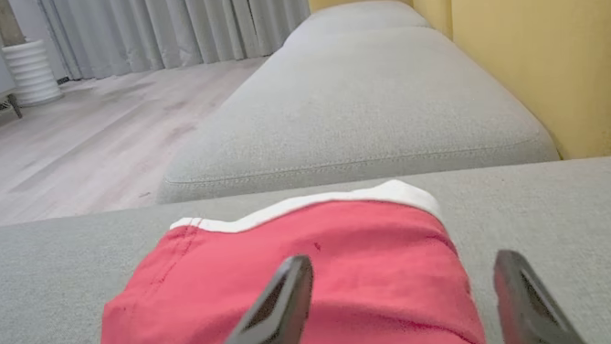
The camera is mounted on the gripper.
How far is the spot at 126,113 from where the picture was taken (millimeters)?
It's 2660 millimeters away.
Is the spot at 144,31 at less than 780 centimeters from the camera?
yep
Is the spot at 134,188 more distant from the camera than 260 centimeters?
nope
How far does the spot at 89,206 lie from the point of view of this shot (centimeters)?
About 155.0 centimeters from the camera.
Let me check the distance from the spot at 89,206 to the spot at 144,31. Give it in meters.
Somewhere around 2.600 meters.
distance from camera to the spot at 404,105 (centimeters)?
Close to 67.4 centimeters.
